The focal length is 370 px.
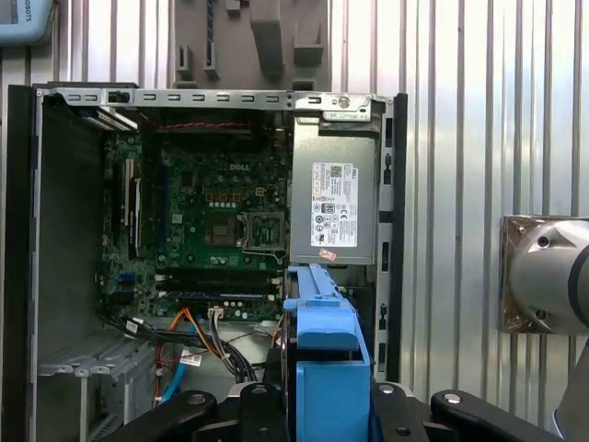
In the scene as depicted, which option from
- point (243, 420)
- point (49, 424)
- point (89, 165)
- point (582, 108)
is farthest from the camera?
point (582, 108)

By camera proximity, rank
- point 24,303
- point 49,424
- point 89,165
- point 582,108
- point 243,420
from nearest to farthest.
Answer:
1. point 243,420
2. point 24,303
3. point 49,424
4. point 89,165
5. point 582,108

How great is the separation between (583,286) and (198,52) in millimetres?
543

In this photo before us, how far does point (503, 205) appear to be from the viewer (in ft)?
1.633

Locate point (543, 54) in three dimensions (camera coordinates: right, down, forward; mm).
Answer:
(346, -235, 497)

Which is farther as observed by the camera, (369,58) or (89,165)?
(369,58)

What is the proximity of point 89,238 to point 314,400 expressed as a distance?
43.2cm

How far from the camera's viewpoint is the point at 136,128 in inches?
18.48

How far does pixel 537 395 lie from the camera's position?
0.498 meters

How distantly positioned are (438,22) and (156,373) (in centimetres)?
58.2

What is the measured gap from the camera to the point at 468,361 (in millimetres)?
499

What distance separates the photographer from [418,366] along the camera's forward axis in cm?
49.9

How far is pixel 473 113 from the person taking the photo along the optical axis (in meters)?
0.498

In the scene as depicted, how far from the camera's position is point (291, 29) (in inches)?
19.35

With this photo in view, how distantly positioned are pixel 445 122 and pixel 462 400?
18.26 inches

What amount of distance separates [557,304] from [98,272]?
0.565 m

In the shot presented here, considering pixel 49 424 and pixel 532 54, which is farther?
pixel 532 54

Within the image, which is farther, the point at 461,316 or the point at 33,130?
the point at 461,316

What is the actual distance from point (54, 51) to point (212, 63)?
0.233 metres

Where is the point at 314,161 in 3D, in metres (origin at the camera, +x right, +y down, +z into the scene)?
(0.020, -0.059, 0.340)

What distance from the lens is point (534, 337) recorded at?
49.8 cm

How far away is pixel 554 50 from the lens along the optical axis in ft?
1.632

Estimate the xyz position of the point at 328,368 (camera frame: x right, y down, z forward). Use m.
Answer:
(0.010, 0.042, 0.106)
